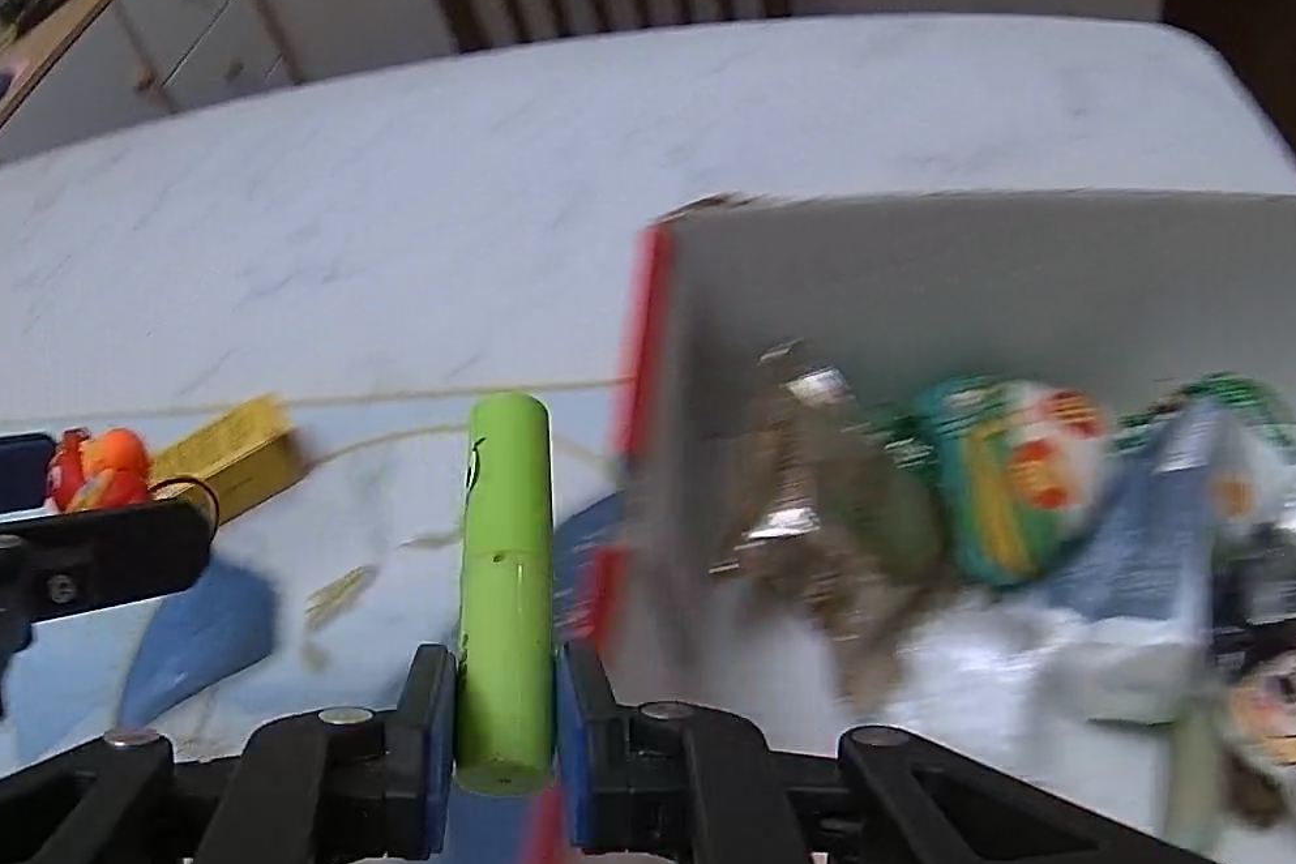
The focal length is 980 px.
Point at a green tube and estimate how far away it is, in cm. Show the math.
Position in the image: (507, 584)
Edges: (460, 593), (552, 593)
Size in the image = 552 - 460 = 92 px
Actual size ≈ 1.4 cm
Depth = focal length · actual size / size in the image = 980 · 1.4 / 92 = 14.9 cm
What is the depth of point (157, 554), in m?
0.18
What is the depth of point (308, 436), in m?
0.45
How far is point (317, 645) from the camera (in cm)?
37.5
